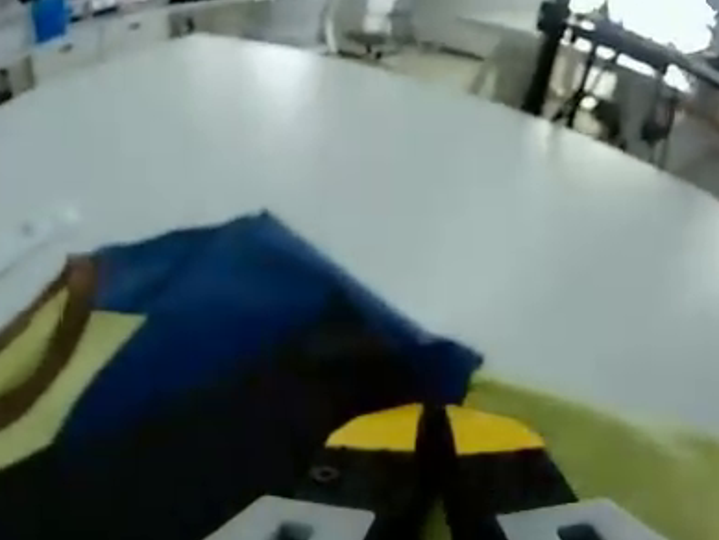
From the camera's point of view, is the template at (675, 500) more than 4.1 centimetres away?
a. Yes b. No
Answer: a
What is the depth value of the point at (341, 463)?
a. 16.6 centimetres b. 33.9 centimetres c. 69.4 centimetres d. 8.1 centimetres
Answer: d
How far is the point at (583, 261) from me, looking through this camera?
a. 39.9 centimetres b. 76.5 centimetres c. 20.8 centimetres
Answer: c
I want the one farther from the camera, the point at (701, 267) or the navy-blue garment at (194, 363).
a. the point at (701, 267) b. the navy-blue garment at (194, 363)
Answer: a
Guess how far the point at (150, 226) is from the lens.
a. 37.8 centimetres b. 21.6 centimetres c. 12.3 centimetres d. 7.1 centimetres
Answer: b
